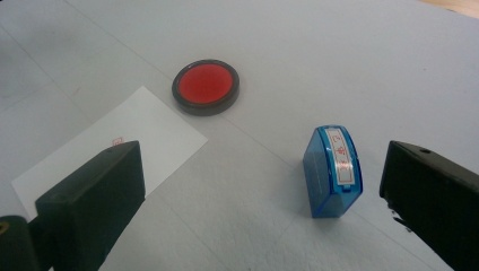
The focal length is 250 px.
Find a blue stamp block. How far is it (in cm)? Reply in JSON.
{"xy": [330, 160], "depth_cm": 14.7}
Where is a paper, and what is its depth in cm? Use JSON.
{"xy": [141, 121], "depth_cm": 24.6}
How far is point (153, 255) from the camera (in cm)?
18.0
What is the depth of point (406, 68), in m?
0.259
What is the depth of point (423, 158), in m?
0.074
